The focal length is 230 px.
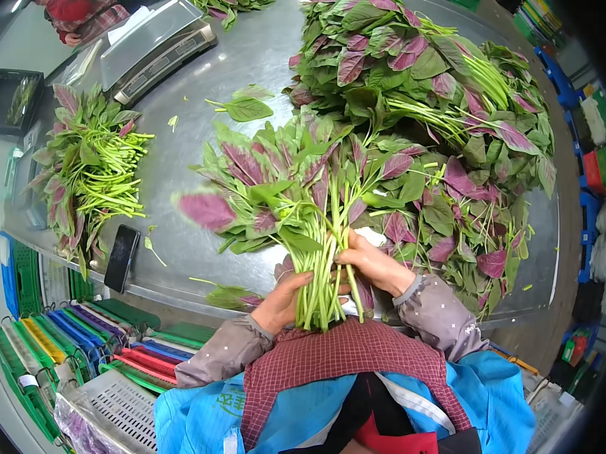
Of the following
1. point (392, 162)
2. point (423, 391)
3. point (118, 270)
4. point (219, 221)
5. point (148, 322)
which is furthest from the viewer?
point (148, 322)

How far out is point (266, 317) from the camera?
34.1cm

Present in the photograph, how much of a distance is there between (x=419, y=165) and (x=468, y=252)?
19.5 cm

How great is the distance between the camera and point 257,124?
0.46 m

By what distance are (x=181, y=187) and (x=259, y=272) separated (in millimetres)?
257

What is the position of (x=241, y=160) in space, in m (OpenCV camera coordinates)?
(-0.094, -0.105, 0.343)

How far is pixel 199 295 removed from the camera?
44.5 cm

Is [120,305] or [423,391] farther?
[120,305]

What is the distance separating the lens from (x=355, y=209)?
1.180ft

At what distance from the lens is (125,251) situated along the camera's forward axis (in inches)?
17.13

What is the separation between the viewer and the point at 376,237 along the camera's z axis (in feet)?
1.45

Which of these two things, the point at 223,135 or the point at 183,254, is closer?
the point at 223,135

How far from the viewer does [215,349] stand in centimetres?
28.4

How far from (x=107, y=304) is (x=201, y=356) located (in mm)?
1495

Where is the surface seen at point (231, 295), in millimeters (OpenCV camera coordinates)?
(-142, 138, 439)

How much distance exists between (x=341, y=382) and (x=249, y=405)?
96 mm

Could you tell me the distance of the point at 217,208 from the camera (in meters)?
0.34

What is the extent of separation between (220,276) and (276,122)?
0.35 metres

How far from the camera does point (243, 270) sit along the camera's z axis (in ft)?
1.48

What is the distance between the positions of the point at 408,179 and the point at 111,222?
2.360ft

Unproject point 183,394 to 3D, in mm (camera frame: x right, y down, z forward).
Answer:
(-154, 227, 221)

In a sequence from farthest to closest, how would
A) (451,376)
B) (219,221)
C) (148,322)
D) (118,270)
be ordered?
(148,322) → (118,270) → (219,221) → (451,376)

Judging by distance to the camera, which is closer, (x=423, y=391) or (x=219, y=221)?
(x=423, y=391)
